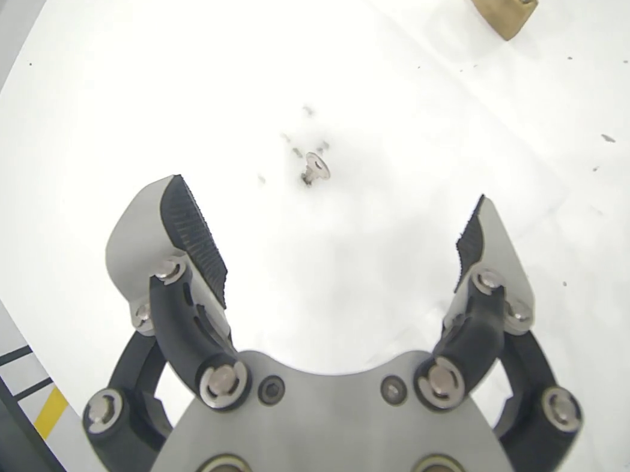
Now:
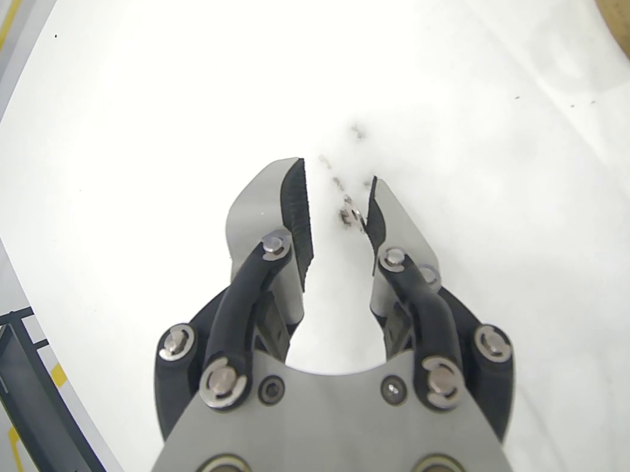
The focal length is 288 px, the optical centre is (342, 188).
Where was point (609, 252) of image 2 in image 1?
[505, 173]
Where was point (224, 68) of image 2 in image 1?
[192, 73]
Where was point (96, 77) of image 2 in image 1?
[73, 95]
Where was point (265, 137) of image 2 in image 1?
[232, 126]
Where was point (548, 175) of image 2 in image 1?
[452, 123]
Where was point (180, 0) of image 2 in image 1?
[148, 21]
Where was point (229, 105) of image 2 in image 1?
[199, 104]
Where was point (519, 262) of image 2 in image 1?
[443, 192]
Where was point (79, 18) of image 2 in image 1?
[52, 46]
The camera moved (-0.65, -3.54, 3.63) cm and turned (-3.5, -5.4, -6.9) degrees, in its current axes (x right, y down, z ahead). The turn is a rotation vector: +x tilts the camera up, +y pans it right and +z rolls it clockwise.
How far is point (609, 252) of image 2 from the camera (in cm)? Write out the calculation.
Match in image 1: (505, 173)
Lens distortion: too large to triangulate
Depth ≈ 12.4 cm
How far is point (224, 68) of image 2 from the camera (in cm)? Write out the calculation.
Match in image 1: (192, 73)
Lens distortion: small
With the camera's turn undone = (192, 73) rotated by (3.5, 5.4, 6.9) degrees = (237, 42)
Disparity in y = 42 - 68 = -26 px
Pixels from centre = 42 - 188 = -146 px
Depth = (focal length * move down - pixels from centre * move ahead) / disparity = (288 * (-3.54) - (-146) * 3.63) / (-26) = (-1019.52 - (-529.98)) / (-26) = -489.54 / (-26) = 18.8 cm
